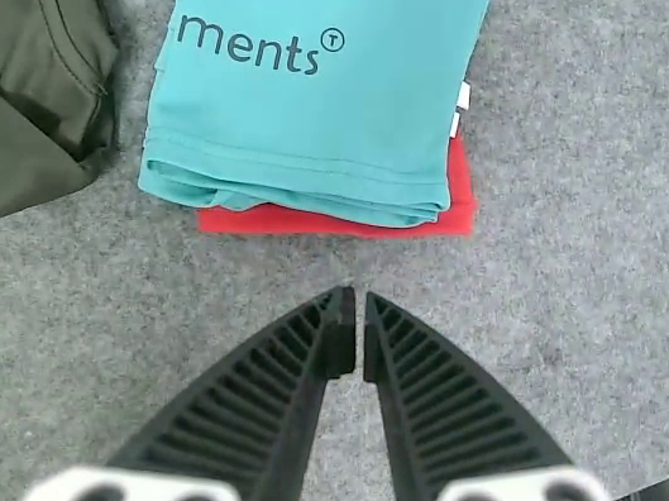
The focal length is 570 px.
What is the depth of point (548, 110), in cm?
35.9
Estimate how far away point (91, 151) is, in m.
0.277
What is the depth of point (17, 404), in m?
0.268
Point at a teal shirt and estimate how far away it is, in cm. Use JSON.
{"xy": [323, 33], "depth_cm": 27.6}
